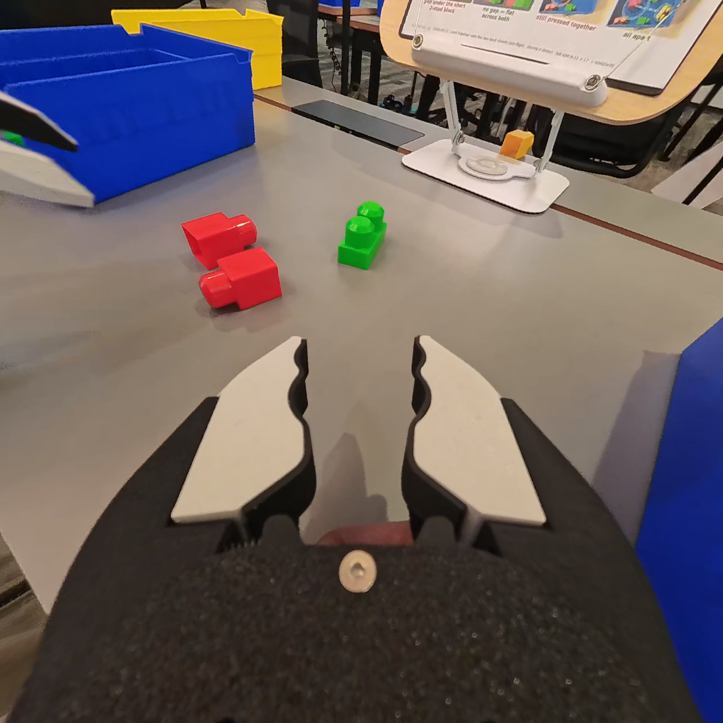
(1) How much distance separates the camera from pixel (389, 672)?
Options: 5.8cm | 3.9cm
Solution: 3.9cm
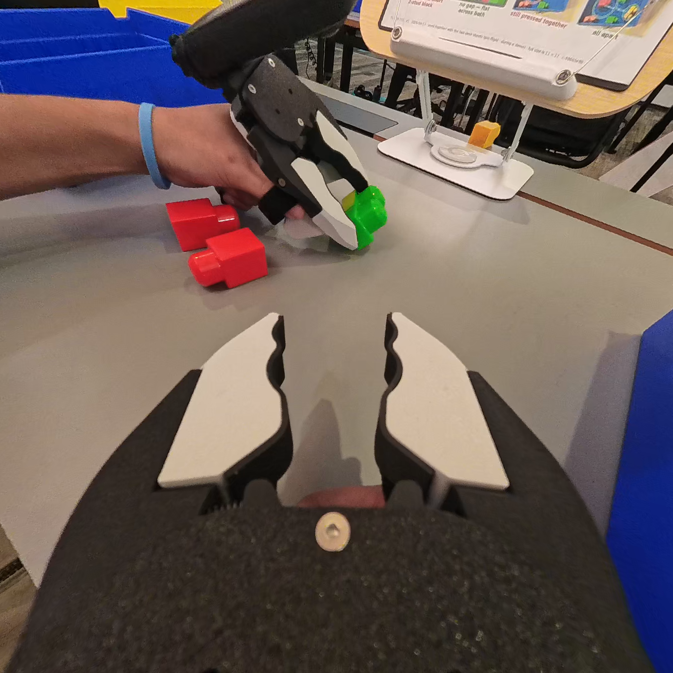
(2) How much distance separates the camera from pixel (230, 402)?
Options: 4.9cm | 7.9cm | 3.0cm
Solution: 7.9cm
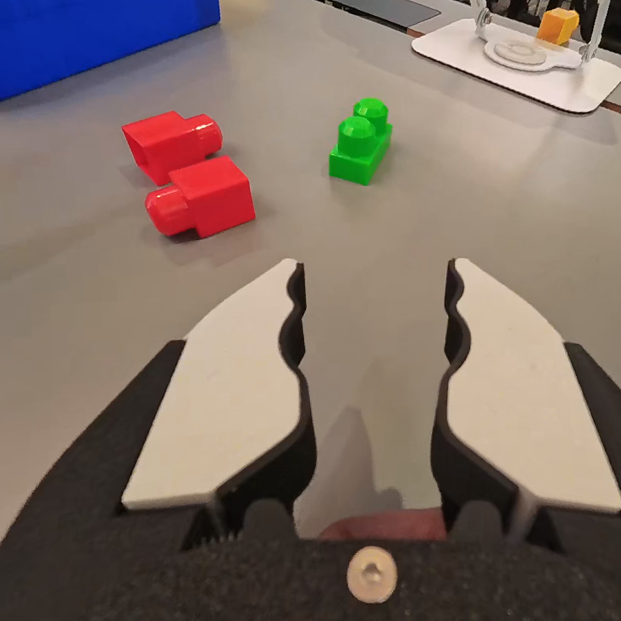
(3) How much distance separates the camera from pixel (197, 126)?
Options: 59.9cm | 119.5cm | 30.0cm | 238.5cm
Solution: 30.0cm
